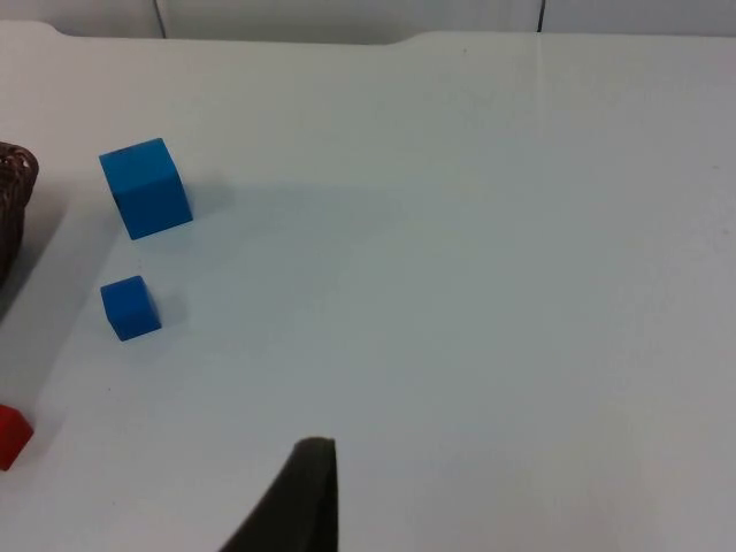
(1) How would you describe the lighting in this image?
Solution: The scene is evenly lit, with soft, faint shadows on the surface.
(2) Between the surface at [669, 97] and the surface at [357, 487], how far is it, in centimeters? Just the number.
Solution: 46.1
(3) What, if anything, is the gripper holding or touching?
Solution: Nothing visible
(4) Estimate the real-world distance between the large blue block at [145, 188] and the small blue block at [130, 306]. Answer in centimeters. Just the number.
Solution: 9.7
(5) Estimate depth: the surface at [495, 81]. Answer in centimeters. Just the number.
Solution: 66.1
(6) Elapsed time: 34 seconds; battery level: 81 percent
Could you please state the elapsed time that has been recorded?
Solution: The recorded elapsed time is 34 seconds.
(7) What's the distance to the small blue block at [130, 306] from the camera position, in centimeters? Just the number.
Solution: 46.9
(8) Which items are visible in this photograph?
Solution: Two blue blocks, part of a red block, part of a brown woven object and a dark gripper part are visible on a white surface.
